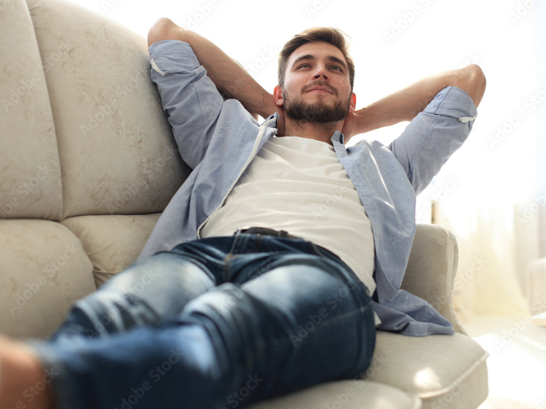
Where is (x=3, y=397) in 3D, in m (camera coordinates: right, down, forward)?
(-0.24, 0.17, 0.39)

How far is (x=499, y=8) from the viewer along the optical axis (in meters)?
3.07

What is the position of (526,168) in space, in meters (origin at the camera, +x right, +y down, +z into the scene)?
(1.78, -0.25, 3.10)

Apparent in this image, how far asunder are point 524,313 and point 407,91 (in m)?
2.30

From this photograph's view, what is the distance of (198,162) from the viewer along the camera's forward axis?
3.83 ft

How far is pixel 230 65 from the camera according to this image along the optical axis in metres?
1.27

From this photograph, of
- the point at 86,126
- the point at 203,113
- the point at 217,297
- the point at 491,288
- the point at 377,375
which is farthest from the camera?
the point at 491,288

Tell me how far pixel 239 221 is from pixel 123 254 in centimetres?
26

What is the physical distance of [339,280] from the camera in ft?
2.32

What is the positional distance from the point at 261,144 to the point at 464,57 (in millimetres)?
2477

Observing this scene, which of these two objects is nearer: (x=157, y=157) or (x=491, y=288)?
(x=157, y=157)

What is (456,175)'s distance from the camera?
9.98ft

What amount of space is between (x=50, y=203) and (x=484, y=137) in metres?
2.95

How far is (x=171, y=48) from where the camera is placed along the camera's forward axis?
1.14m

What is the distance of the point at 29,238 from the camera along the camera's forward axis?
78 cm

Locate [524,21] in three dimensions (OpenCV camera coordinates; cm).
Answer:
(176, -128, 308)

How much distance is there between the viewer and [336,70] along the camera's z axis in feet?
4.49

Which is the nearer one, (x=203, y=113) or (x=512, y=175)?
(x=203, y=113)

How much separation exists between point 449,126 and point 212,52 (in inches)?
26.8

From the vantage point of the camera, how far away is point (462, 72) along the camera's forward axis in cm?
128

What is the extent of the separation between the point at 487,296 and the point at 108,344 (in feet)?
10.2

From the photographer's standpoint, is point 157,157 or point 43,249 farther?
point 157,157

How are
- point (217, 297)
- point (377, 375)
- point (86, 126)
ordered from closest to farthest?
1. point (217, 297)
2. point (377, 375)
3. point (86, 126)
